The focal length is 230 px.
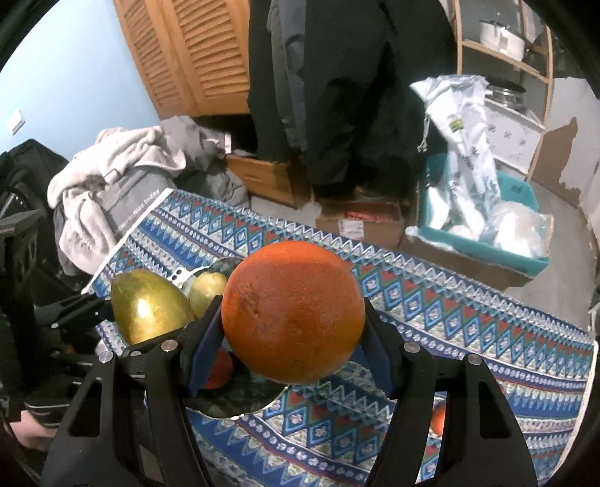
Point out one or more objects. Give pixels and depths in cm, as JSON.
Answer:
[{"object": "teal bin", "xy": [484, 232], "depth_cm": 37.0}]

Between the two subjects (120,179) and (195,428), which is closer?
(195,428)

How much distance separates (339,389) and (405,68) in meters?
0.557

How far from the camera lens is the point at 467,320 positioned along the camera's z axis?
0.250m

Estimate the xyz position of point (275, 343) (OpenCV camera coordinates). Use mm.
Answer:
(-5, 36, 78)

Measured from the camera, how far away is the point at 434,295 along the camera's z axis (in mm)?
280

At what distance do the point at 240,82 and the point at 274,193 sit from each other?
0.465 metres

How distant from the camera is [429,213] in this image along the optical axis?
1.456ft

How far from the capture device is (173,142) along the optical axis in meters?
0.619

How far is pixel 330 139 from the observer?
0.461 m

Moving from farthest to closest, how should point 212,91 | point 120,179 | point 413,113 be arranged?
point 212,91 > point 120,179 > point 413,113

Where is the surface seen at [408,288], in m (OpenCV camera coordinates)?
(0.169, 0.065, 0.296)

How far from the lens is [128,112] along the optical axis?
0.799m

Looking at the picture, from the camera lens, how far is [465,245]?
14.00 inches

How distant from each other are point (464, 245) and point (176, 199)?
663 mm

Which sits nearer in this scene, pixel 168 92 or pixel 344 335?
pixel 344 335

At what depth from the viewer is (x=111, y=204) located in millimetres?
463

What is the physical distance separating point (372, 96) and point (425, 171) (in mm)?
212
